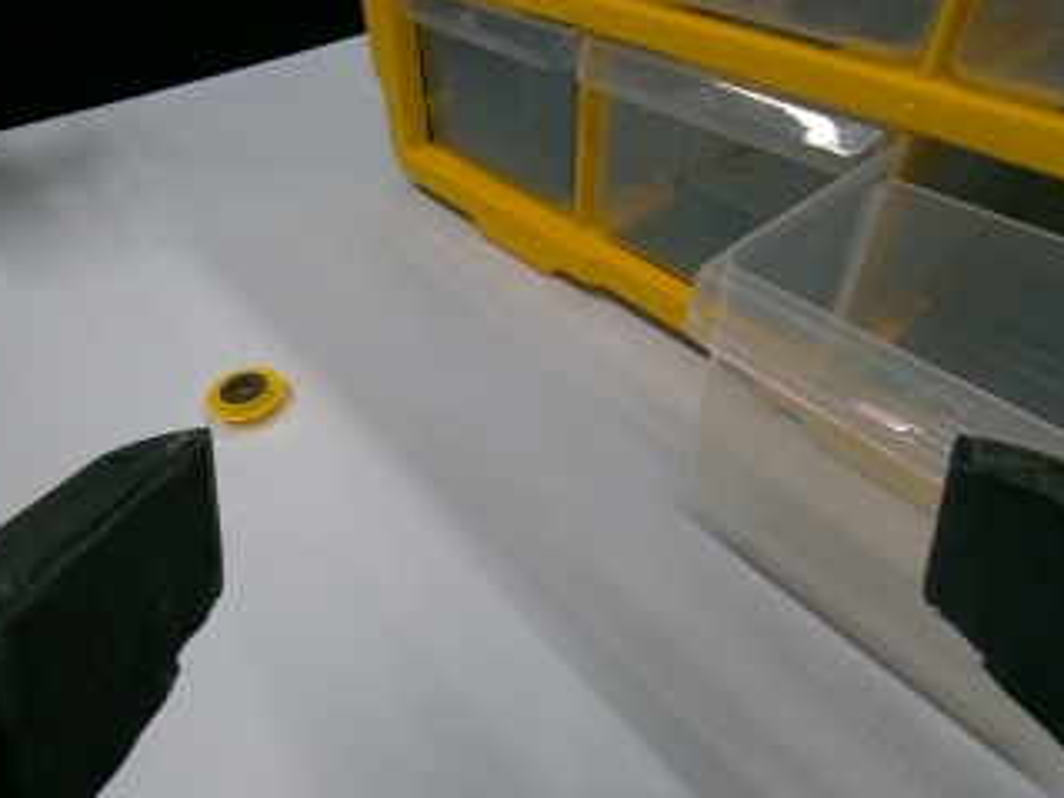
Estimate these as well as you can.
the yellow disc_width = 1.1in
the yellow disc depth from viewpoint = 11.2in
